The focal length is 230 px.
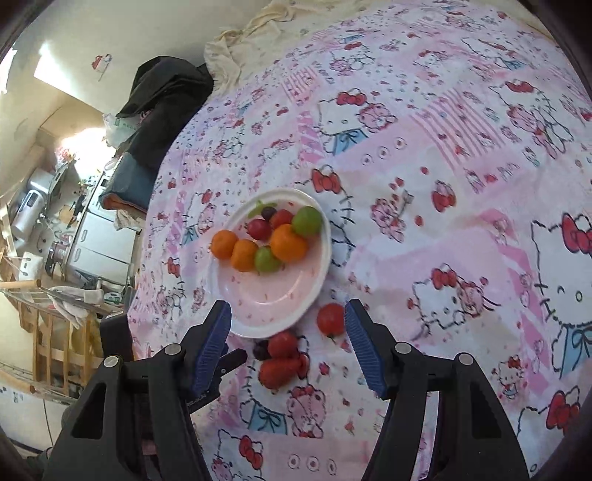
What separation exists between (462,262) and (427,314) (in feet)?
0.172

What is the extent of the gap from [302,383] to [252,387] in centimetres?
6.7

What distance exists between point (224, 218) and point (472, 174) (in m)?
0.350

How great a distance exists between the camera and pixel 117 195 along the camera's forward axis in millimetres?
493

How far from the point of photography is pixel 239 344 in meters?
0.276

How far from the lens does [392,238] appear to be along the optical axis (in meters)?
0.207

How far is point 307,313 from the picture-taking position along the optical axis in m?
0.236

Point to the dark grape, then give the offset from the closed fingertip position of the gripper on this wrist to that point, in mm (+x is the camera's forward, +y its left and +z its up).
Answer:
(261, 350), offset (113, 30, -83)

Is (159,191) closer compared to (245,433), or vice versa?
(245,433)

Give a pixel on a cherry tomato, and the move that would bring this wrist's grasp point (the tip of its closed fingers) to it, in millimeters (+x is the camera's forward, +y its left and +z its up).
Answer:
(330, 319), offset (66, -38, -29)

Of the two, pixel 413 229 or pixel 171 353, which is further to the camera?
pixel 413 229

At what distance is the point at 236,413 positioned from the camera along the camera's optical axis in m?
0.215

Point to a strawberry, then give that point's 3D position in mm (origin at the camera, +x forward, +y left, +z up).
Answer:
(279, 372), at (203, 7, -126)

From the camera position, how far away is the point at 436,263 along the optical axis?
165 millimetres

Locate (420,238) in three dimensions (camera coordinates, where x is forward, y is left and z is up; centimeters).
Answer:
(18.6, -12.4, 0.7)

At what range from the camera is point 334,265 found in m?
0.235

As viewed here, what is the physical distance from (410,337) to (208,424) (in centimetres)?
26.9

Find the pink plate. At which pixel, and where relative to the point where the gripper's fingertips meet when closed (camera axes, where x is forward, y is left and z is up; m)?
(274, 296), offset (0.150, 0.017, -0.026)

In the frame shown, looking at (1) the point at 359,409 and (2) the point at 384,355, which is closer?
(2) the point at 384,355

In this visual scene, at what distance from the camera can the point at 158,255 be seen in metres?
0.445

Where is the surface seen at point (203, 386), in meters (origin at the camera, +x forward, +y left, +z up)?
(0.065, 0.029, -0.049)
